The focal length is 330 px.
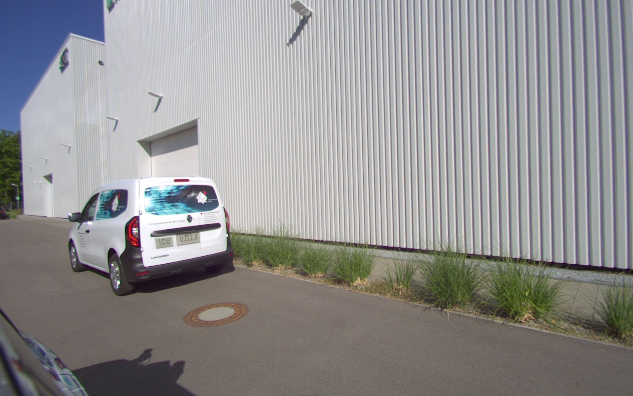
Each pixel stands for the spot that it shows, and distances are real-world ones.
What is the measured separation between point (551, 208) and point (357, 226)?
3744 mm

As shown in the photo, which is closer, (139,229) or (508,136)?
(139,229)

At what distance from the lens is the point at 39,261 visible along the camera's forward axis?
8635mm

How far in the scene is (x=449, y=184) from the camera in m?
6.38

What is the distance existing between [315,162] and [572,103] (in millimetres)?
5307

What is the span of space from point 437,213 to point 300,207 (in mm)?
3794

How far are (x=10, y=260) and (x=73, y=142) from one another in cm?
2116

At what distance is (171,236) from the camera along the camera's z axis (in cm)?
490

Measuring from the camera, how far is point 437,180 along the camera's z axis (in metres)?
6.43

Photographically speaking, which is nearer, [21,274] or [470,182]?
[470,182]

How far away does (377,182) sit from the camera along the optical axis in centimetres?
734

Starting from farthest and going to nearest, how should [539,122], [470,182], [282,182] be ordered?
[282,182] > [470,182] > [539,122]

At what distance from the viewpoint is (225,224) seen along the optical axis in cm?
559

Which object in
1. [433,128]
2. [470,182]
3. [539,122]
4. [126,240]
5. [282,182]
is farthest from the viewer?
[282,182]

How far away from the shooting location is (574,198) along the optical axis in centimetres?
503

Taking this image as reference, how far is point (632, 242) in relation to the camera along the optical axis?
459 centimetres

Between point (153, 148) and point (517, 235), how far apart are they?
17001mm

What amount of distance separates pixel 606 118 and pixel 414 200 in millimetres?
3179

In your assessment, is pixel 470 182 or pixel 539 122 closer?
pixel 539 122

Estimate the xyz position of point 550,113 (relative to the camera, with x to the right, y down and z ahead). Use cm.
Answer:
(379, -129, 522)

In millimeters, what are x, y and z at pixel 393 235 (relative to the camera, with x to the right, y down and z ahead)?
(1759, 818, 7098)

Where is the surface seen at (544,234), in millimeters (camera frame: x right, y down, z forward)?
(3731, 585, 5266)

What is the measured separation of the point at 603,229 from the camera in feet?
15.7
